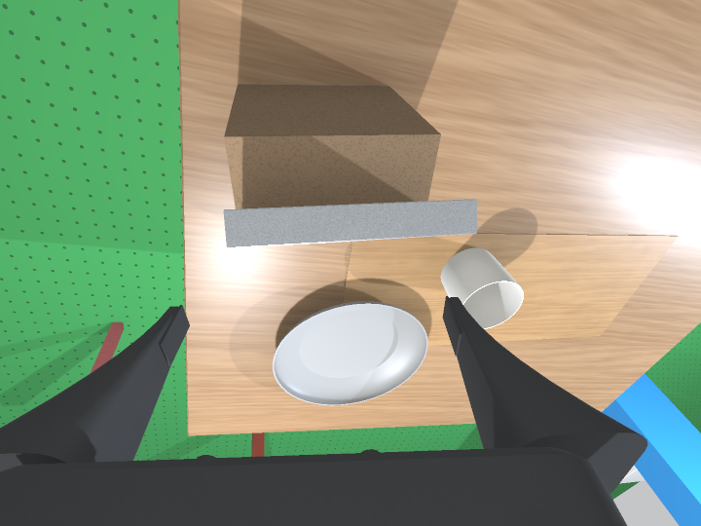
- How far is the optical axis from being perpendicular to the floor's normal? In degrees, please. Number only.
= 51
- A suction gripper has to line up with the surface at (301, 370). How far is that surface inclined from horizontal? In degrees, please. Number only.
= 21
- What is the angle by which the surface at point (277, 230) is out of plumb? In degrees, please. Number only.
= 59
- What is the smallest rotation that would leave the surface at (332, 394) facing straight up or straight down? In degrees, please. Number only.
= 35
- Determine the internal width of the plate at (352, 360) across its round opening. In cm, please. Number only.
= 22.4
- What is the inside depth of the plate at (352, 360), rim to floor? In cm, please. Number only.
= 2.5
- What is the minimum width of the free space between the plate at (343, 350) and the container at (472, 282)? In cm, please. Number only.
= 5.2
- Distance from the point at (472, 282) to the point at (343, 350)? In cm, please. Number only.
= 22.6
